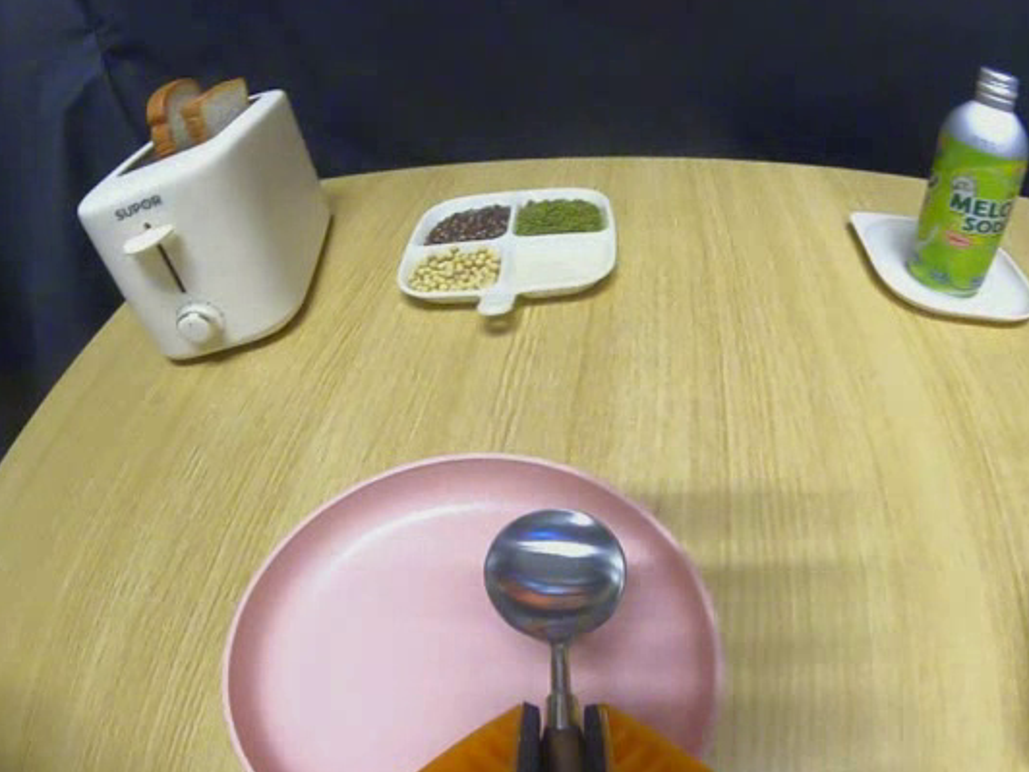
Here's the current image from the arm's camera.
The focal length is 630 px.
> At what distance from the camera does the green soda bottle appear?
12.3 inches
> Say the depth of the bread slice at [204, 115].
13.1 inches
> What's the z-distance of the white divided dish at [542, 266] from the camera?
17.1 inches
